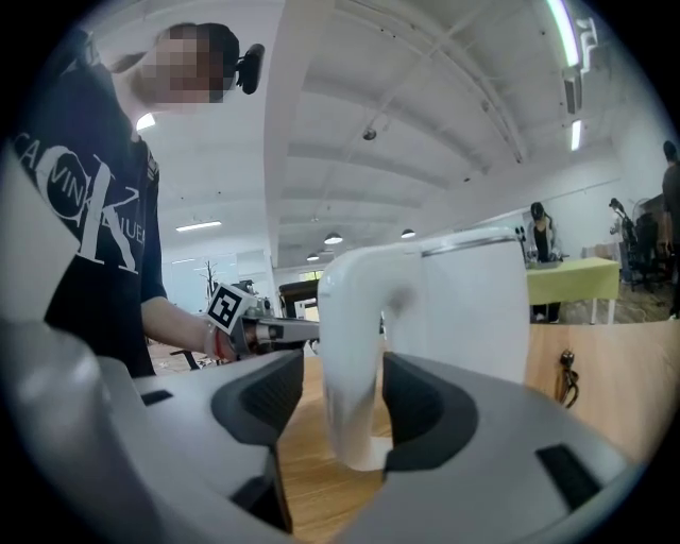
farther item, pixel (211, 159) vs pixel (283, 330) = pixel (211, 159)
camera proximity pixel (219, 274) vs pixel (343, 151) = pixel (343, 151)
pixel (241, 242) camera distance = 512 centimetres
